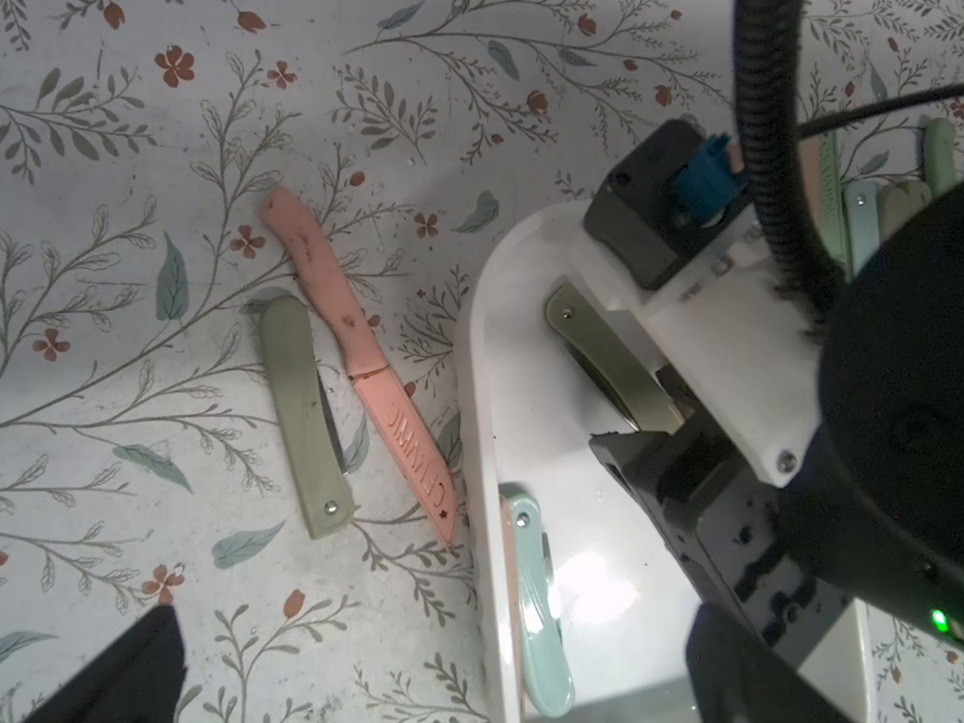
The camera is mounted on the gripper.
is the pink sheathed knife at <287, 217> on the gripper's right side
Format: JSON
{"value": false}
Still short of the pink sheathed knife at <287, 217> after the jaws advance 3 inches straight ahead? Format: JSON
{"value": true}
